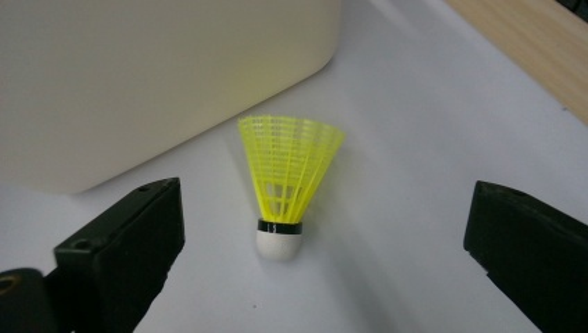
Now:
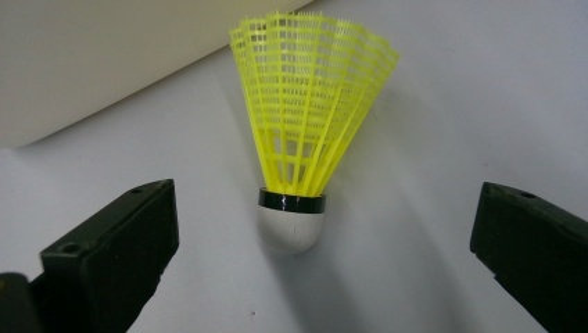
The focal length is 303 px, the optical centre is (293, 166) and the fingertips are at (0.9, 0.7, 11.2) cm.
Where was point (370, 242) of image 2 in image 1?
[335, 253]
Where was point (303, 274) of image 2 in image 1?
[291, 277]
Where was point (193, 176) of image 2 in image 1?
[208, 212]
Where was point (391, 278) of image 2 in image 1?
[351, 277]
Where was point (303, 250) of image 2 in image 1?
[289, 260]
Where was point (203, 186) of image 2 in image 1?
[215, 218]
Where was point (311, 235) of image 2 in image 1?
[294, 249]
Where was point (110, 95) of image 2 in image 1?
[149, 155]
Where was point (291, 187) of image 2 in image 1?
[279, 217]
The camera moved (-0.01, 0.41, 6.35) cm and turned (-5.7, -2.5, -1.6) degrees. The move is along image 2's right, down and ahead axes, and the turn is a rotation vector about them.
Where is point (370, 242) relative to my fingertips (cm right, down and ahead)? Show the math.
Match in image 1: (335, 253)
Lens distortion: small
With the camera's turn undone = (335, 253) rotated by (5.7, 2.5, 1.6) degrees = (345, 223)
Parallax in x = 345 − 370 = -25 px
Pixels from centre = 345 − 293 = 52 px
Depth = (focal length × move right − pixels from centre × move ahead) / parallax = (303 × (-0.01) − 52 × 6.35) / (-25) = (-3.03 − 330.2) / (-25) = -333.23 / (-25) = 13.3 cm
Right of the camera = (x − centre x) × depth / focal length = (370 − 293) × 13.3 / 303 = 3.4 cm
Down from the camera = (y − centre y) × depth / focal length = (242 − 166) × 13.3 / 303 = 3.3 cm
Offset = (right, down, depth) − fingertips = (3.4, 3.3, 13.3) − (0.9, 0.7, 11.2) = (2.5, 2.6, 2.1) cm
Is that point where the fingertips would close? no
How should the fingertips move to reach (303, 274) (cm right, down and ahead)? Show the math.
Match in image 1: (291, 277)
Lens distortion: small
With the camera's turn undone = (291, 277) rotated by (5.7, 2.5, 1.6) degrees = (302, 244)
Parallax in y = 244 − 274 = -30 px
Pixels from centre = 244 − 166 = 78 px
Depth = (focal length × move down − pixels from centre × move ahead) / parallax = (303 × 0.41 − 78 × 6.35) / (-30) = (124.23 − 495.3) / (-30) = -371.07 / (-30) = 12.4 cm
Right of the camera = (x − centre x) × depth / focal length = (303 − 293) × 12.4 / 303 = 0.4 cm
Down from the camera = (y − centre y) × depth / focal length = (274 − 166) × 12.4 / 303 = 4.4 cm
Offset = (right, down, depth) − fingertips = (0.4, 4.4, 12.4) − (0.9, 0.7, 11.2) = (-0.5, 3.7, 1.2) cm
Is that point where the fingertips would close? no
